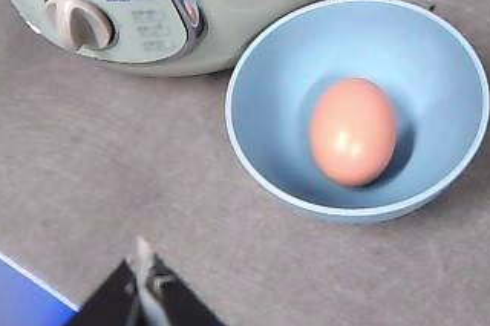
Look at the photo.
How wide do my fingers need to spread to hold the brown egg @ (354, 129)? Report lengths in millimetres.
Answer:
It's about 41 mm across.
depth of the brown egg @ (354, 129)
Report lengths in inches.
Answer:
13.4 in.
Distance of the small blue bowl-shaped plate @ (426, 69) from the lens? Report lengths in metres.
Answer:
Looks like 0.354 m.
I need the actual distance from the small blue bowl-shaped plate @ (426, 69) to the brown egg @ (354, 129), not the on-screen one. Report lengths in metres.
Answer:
Close to 0.053 m.
